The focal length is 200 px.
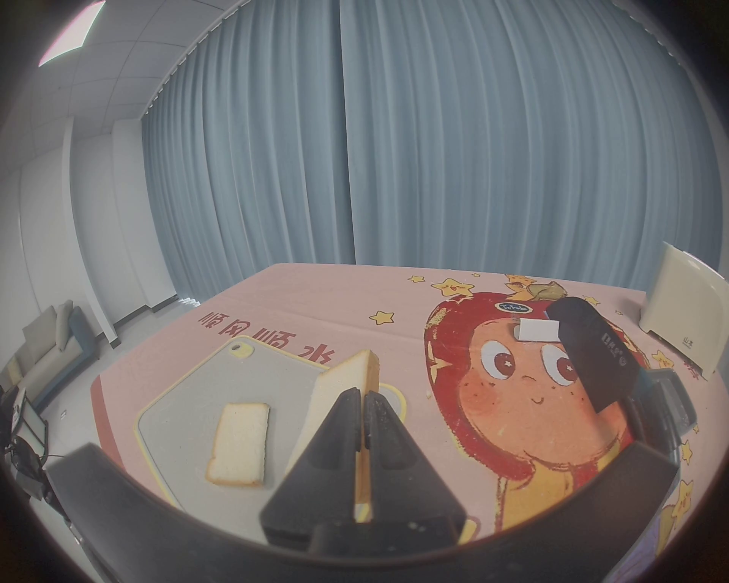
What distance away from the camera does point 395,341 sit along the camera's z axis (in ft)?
0.787

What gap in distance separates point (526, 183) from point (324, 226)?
1.002 m

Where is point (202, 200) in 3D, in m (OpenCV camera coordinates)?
(-1.352, -0.763, 1.280)

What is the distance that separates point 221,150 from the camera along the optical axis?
40.52 inches

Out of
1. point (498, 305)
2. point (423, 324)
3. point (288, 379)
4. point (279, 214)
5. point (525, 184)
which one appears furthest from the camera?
point (279, 214)

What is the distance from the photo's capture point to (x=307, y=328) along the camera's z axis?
0.279 m

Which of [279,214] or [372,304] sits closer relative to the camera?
[372,304]

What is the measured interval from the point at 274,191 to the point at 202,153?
862 millimetres

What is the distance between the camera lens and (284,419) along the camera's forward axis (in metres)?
0.150

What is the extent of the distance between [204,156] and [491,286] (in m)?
1.970

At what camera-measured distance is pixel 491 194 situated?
70.3 centimetres

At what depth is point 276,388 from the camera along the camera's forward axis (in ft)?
0.598

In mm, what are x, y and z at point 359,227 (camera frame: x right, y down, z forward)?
(-20, -318, 945)

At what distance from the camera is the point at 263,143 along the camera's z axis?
3.140 ft

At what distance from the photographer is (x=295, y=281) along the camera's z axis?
0.451m

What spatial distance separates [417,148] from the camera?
747mm

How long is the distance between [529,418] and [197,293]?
9.278 feet

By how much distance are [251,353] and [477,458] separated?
265mm

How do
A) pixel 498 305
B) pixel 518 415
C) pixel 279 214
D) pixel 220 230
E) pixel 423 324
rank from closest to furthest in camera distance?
pixel 518 415
pixel 423 324
pixel 498 305
pixel 279 214
pixel 220 230

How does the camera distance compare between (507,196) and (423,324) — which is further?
(507,196)

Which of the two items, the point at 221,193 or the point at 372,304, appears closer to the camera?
the point at 372,304

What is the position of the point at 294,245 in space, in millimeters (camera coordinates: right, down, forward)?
(-438, -291, 1183)

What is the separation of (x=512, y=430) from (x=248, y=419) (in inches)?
8.85
